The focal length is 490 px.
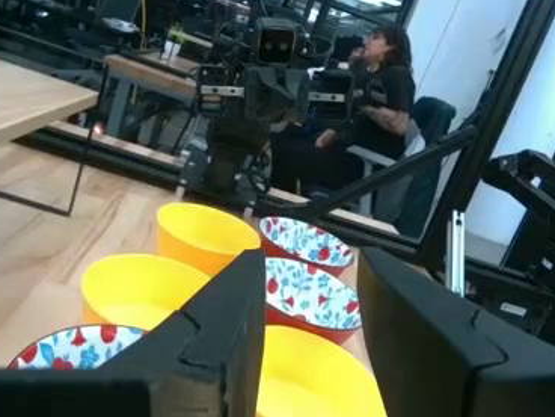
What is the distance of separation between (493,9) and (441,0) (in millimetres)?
392

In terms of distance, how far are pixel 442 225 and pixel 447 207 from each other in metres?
0.030

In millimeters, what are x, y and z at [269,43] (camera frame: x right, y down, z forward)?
(-10, -192, 561)

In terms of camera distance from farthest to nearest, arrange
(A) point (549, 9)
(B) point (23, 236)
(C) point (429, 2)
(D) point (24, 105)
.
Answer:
(C) point (429, 2)
(A) point (549, 9)
(B) point (23, 236)
(D) point (24, 105)

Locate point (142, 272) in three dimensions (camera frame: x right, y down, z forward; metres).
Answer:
(-0.119, 0.056, 0.432)

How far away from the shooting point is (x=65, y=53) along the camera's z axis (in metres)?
3.790

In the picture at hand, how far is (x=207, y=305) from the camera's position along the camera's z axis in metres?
0.076

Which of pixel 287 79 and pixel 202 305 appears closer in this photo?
pixel 202 305

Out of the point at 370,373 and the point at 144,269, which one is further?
the point at 144,269

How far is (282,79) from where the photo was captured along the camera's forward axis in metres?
0.540

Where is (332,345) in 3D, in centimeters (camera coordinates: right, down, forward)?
(4.4, 11.0, 40.2)

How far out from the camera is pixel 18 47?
12.315ft

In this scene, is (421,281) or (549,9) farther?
(549,9)

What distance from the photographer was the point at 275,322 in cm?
41.3

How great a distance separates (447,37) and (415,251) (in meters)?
3.370

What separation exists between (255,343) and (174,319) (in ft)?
0.061

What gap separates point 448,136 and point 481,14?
3419 mm

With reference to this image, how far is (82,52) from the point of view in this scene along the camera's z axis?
12.492ft

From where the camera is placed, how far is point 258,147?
2.413 ft

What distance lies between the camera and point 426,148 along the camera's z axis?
0.753m

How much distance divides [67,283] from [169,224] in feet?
0.481

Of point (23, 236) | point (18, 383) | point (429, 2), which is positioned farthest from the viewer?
point (429, 2)

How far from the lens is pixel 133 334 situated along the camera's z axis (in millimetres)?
318
